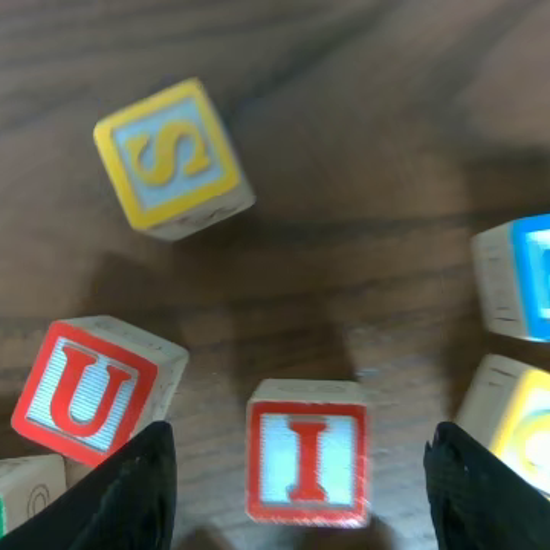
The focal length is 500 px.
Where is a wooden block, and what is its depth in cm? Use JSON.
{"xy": [304, 413], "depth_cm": 12.1}
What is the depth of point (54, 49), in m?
0.16
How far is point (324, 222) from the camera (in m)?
0.15
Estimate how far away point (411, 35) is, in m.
0.15
